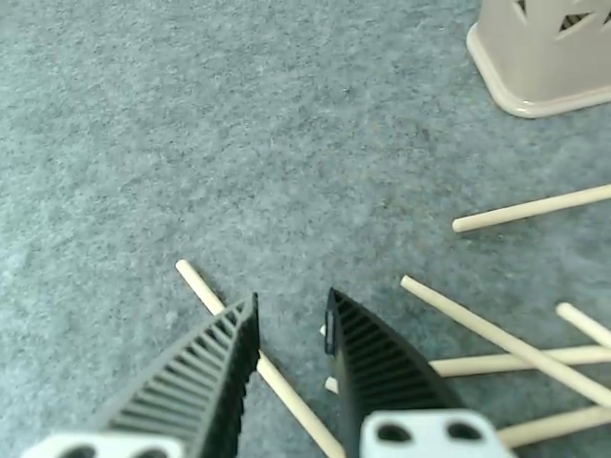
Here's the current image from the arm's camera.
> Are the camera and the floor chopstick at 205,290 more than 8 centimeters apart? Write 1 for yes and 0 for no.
1
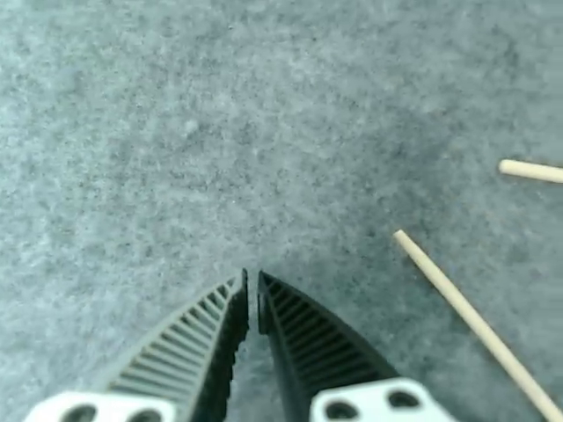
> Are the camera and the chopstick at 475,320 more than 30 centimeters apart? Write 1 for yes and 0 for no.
0
